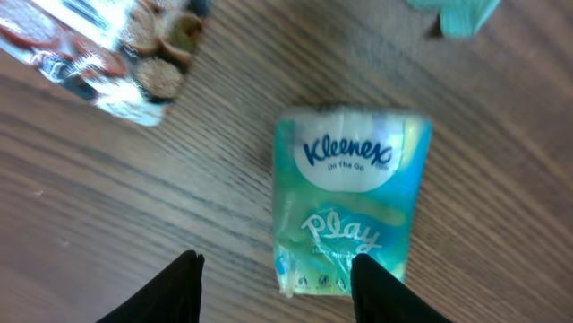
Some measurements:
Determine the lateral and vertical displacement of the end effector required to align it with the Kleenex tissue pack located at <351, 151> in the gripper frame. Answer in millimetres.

Right: 24 millimetres; up: 30 millimetres

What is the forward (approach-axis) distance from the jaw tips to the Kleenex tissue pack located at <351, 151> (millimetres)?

26 millimetres

